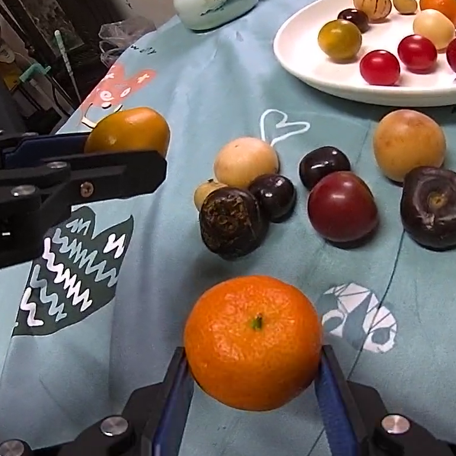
> Test: the speckled dark fruit at (233, 223) width greater than 2 centimetres? Write 1 for yes and 0 for no.
1
> Is the speckled dark fruit at (233, 223) nearer to the camera than the dark round fruit at (440, 207), or the other way round?
The dark round fruit.
